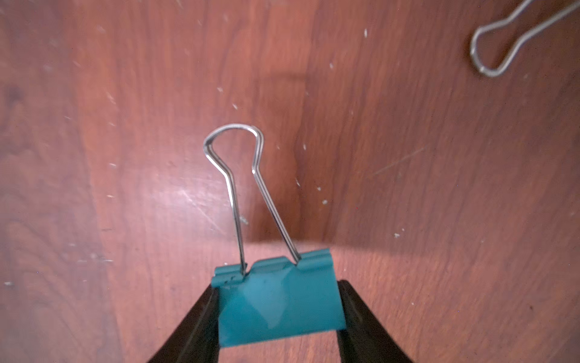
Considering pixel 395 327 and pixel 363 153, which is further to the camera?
pixel 395 327

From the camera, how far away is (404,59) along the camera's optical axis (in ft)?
0.291

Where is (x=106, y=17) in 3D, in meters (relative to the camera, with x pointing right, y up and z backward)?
(-0.075, 0.065, -0.087)

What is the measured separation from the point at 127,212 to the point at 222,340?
0.086 metres

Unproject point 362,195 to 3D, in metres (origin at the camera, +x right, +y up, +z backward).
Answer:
(0.044, -0.008, -0.109)

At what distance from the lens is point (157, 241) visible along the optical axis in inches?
4.77

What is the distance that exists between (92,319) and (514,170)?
0.272 m

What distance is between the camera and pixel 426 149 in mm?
101

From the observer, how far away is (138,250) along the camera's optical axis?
12.3cm

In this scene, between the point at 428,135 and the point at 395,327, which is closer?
the point at 428,135

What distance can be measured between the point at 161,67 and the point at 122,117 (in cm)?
3.2

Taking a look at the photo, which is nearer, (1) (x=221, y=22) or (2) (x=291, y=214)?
(1) (x=221, y=22)

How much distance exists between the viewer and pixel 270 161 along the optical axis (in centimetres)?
10.5

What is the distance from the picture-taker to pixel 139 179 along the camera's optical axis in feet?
0.360

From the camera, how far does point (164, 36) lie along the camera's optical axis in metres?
0.089

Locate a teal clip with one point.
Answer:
(276, 317)

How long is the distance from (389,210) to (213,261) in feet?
0.349

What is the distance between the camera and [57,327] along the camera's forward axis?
0.146 metres
